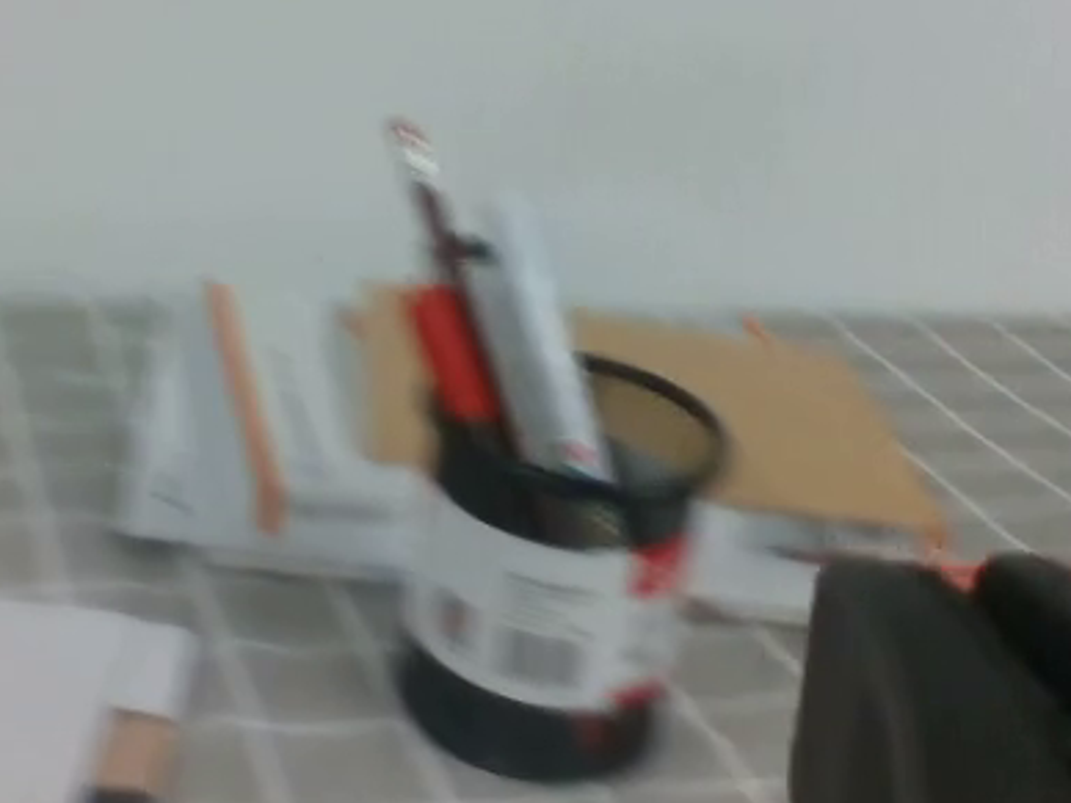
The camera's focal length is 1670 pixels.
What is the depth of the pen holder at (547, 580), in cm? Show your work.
Actual size ≈ 7.8 cm
Edges: (420, 533), (679, 598)
Size in pixels = √((679 − 420)² + (598 − 533)²) = 267 px
Depth = focal length × actual size ÷ size in pixels = 1670 × 7.8 ÷ 267 = 48.8 cm
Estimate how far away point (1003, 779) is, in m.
0.075
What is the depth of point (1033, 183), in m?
0.853
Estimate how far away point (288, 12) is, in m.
0.741
